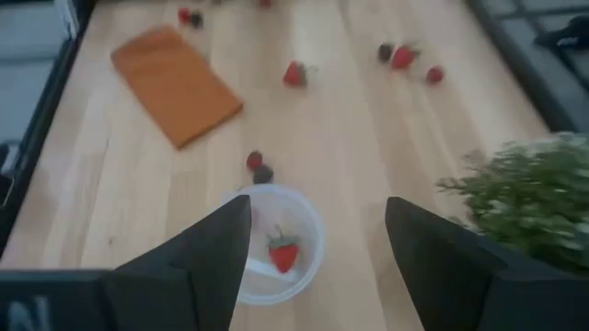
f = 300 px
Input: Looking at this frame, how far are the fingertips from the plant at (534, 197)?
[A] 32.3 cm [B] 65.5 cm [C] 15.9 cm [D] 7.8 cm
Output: C
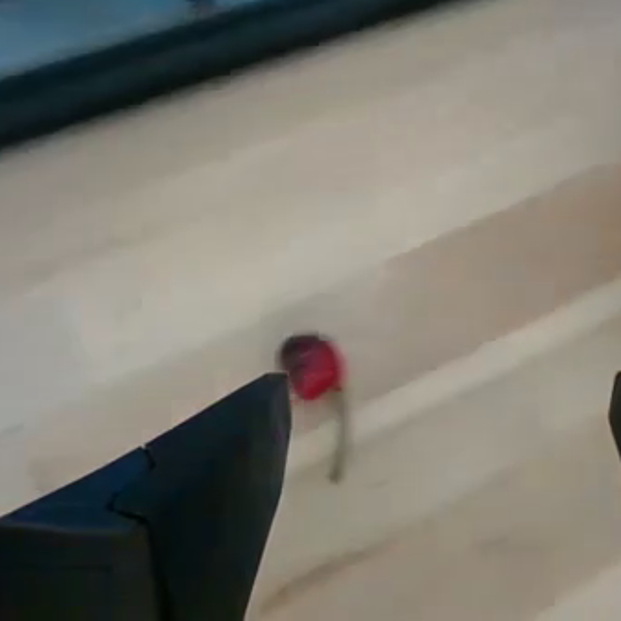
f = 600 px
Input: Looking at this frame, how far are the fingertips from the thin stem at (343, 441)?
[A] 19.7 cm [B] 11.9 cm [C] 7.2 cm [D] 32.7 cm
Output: B
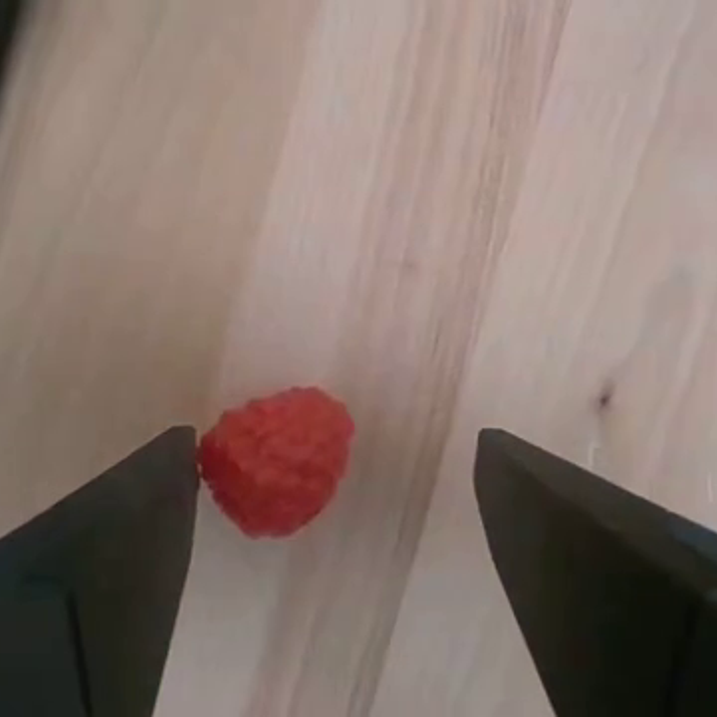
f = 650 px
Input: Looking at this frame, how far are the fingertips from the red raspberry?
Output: 1.2 cm
